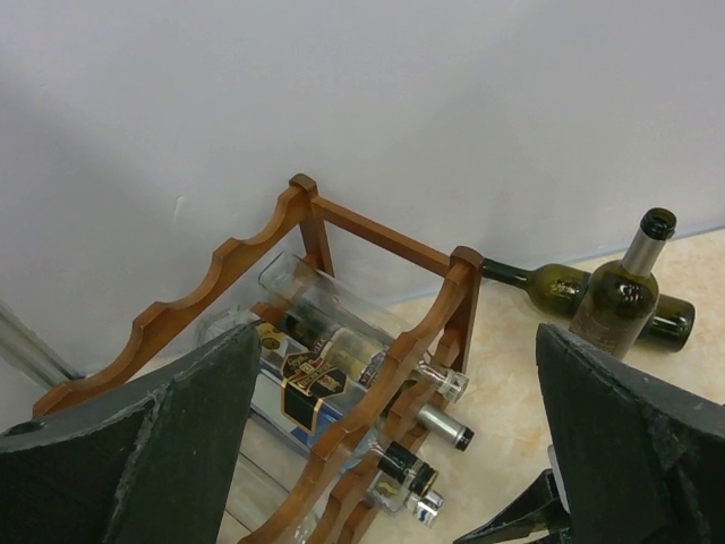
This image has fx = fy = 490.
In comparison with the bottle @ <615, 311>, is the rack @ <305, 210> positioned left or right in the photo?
left
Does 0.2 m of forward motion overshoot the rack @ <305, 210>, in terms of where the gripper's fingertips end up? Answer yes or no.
no
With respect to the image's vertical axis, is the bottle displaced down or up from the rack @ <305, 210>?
down
